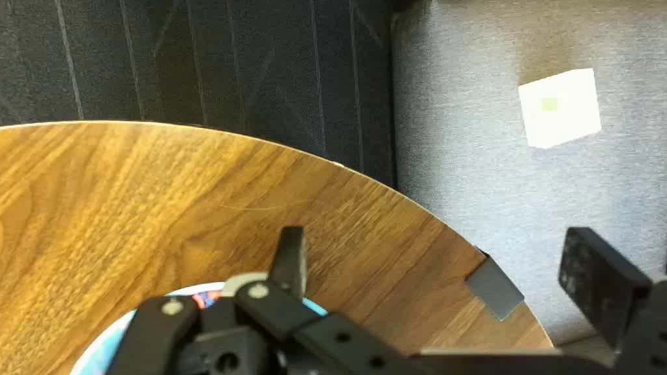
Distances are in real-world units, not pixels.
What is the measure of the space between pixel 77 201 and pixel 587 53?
0.803 m

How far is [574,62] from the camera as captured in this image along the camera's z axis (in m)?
0.795

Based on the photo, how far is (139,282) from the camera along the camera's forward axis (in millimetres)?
307

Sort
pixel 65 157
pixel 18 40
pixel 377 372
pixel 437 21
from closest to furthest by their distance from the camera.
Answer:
1. pixel 377 372
2. pixel 65 157
3. pixel 437 21
4. pixel 18 40

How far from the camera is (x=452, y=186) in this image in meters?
0.818

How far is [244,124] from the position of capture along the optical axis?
1.064 meters

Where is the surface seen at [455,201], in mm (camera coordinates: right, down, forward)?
(210, 24, 821)

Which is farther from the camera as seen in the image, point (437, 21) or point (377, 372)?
point (437, 21)

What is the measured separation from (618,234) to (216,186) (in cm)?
84.4

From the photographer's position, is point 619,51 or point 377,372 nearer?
point 377,372

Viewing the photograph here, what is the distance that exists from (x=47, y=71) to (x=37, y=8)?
0.383ft

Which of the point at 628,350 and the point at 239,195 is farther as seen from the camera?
the point at 239,195

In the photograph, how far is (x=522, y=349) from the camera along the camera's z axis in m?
0.382

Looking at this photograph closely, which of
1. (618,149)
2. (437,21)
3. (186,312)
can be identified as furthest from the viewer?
(618,149)

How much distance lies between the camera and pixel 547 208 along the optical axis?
84.2 cm

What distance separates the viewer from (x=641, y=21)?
0.805 m

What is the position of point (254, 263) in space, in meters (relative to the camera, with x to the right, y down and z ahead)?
(-0.053, 0.051, 0.321)

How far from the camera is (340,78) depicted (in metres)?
1.091

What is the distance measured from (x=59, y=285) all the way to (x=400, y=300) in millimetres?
225

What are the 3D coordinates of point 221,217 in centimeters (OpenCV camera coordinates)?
(-7.2, 1.9, 30.9)

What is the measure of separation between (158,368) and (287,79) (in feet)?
3.336

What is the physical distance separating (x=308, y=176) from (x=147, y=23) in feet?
2.699

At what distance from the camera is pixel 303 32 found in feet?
3.453
